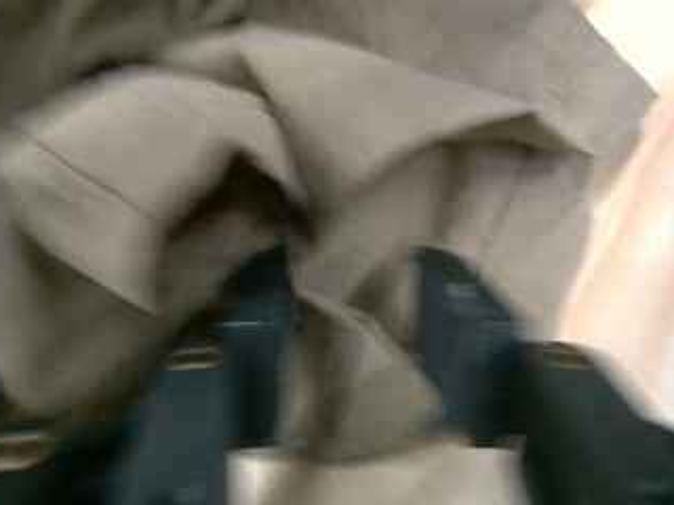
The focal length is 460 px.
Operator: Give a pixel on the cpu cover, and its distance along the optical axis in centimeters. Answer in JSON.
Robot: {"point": null, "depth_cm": null}
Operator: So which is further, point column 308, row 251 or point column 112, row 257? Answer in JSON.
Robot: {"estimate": "point column 308, row 251"}
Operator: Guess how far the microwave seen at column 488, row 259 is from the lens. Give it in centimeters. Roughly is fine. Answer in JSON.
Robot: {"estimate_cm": null}
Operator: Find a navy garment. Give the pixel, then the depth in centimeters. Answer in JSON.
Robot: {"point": null, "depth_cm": null}
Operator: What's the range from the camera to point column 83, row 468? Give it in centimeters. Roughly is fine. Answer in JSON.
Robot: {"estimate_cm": 6}
